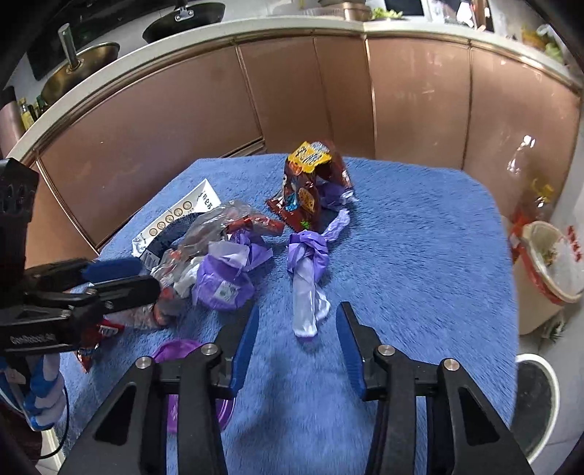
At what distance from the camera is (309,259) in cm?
17.8

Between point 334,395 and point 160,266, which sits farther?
point 160,266

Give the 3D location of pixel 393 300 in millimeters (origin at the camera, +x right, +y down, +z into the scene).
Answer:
(73, 39, 158)

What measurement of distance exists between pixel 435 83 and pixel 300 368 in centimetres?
95.0

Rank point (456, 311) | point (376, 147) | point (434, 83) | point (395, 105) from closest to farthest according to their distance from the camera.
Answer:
point (456, 311)
point (434, 83)
point (395, 105)
point (376, 147)

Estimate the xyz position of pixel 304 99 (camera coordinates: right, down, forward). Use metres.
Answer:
(0.025, -0.490, 0.620)

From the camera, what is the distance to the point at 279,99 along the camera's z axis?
568 millimetres

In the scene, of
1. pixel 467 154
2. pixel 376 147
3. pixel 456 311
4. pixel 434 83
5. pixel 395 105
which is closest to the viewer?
pixel 456 311

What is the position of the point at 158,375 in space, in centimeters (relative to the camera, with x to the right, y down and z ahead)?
(-5.2, 4.8, 6.4)

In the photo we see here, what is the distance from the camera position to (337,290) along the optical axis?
0.577ft

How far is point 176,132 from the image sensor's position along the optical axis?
0.44 metres

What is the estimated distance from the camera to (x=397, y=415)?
0.05 metres

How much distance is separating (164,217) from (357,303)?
0.23 metres

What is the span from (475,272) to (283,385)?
18.2 centimetres

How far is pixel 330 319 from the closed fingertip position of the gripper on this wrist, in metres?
0.04

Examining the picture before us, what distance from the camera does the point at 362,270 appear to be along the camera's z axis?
183mm

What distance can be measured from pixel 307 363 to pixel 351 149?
3.061 ft

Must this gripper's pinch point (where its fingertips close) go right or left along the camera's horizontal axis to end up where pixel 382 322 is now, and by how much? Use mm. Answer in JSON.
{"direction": "right", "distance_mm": 60}

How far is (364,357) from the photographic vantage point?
0.07 metres

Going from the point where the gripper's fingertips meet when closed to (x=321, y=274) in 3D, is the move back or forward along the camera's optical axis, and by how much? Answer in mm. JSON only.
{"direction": "forward", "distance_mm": 43}

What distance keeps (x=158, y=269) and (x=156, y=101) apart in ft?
1.50

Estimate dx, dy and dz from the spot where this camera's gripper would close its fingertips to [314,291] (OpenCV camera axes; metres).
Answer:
(0.011, -0.006, 0.030)

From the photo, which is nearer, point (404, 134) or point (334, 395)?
point (334, 395)

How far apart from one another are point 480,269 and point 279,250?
0.19 meters

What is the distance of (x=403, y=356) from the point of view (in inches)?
2.83

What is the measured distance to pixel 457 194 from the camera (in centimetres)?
22.0

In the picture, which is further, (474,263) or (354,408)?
(474,263)
